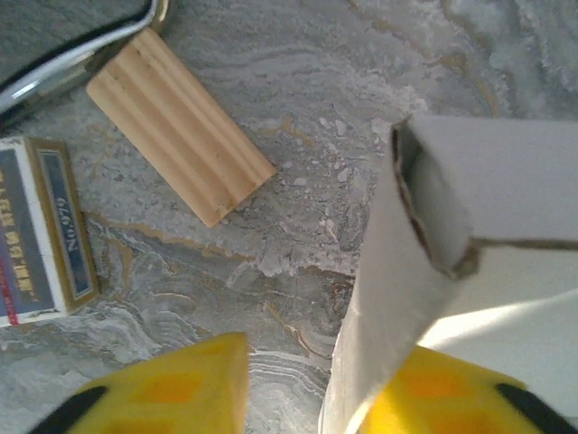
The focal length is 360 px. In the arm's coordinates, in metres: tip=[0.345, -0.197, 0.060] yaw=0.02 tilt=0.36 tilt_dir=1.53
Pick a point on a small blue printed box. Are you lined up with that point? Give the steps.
Small blue printed box: pixel (40, 231)
Going straight down, the gripper lands at: (295, 300)
Error right in the image ≈ -0.082 m
Error up in the image ≈ 0.029 m
Image right, in the arm's axes = (cos(yaw), sin(yaw)) = (cos(0.02), sin(0.02)) = (1.000, 0.020)
Image up, in the arm's axes = (-sin(yaw), cos(yaw)) = (-0.020, 1.000)
Move = error right · image right + error up · image up = -0.082 · (1.000, 0.020) + 0.029 · (-0.020, 1.000) = (-0.083, 0.027) m
New position = tip + move = (0.345, -0.197) + (-0.083, 0.027) = (0.262, -0.170) m
Distance to move = √((-0.083)² + 0.027²) = 0.087 m
Lined up (within 0.02 m)? 0.087 ≥ 0.02, so no
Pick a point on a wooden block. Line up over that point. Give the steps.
Wooden block: pixel (180, 127)
Going straight down, the gripper lands at: (295, 300)
Error right in the image ≈ -0.037 m
Error up in the image ≈ 0.062 m
Image right, in the arm's axes = (cos(yaw), sin(yaw)) = (cos(0.02), sin(0.02)) = (1.000, 0.020)
Image up, in the arm's axes = (-sin(yaw), cos(yaw)) = (-0.020, 1.000)
Move = error right · image right + error up · image up = -0.037 · (1.000, 0.020) + 0.062 · (-0.020, 1.000) = (-0.038, 0.061) m
New position = tip + move = (0.345, -0.197) + (-0.038, 0.061) = (0.307, -0.136) m
Distance to move = √((-0.038)² + 0.061²) = 0.072 m
Lined up before the move (within 0.02 m)? 0.072 ≥ 0.02, so no
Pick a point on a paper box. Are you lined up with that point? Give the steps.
Paper box: pixel (507, 181)
Going straight down, the gripper lands at: (295, 300)
Error right in the image ≈ 0.062 m
Error up in the image ≈ 0.044 m
Image right, in the arm's axes = (cos(yaw), sin(yaw)) = (cos(0.02), sin(0.02)) = (1.000, 0.020)
Image up, in the arm's axes = (-sin(yaw), cos(yaw)) = (-0.020, 1.000)
Move = error right · image right + error up · image up = 0.062 · (1.000, 0.020) + 0.044 · (-0.020, 1.000) = (0.061, 0.045) m
New position = tip + move = (0.345, -0.197) + (0.061, 0.045) = (0.406, -0.152) m
Distance to move = √(0.061² + 0.045²) = 0.076 m
Lined up (within 0.02 m)? 0.076 ≥ 0.02, so no
